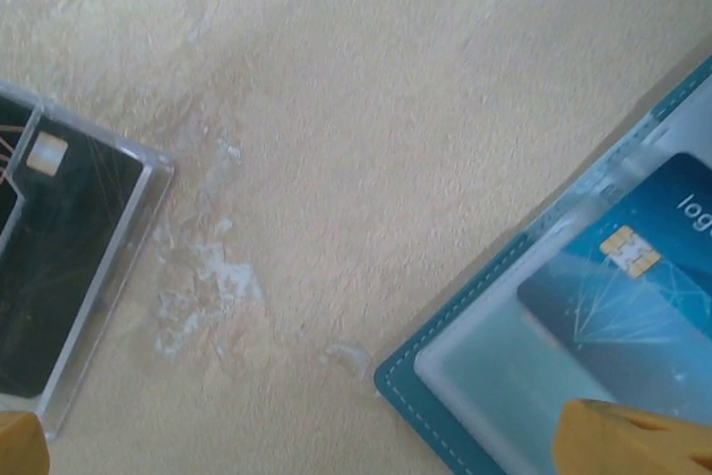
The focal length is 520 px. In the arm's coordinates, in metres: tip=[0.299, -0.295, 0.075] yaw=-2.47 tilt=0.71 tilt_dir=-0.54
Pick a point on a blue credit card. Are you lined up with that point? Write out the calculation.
Blue credit card: pixel (625, 296)
Where the gripper would land if it went straight down: (352, 398)
Error right in the picture ~ 0.070 m
Error up in the picture ~ 0.026 m
Picture right, in the arm's axes = (cos(yaw), sin(yaw)) = (cos(-2.47), sin(-2.47)) = (-0.783, -0.622)
Picture up, in the arm's axes = (-sin(yaw), cos(yaw)) = (0.622, -0.783)
Move = error right * picture right + error up * picture up = 0.070 * (-0.783, -0.622) + 0.026 * (0.622, -0.783) = (-0.039, -0.064) m
Target = tip + move = (0.299, -0.295) + (-0.039, -0.064) = (0.260, -0.359) m
Length of the move = sqrt((-0.039)**2 + (-0.064)**2) = 0.075 m
Lined up (within 0.02 m)? 0.075 >= 0.02, so no
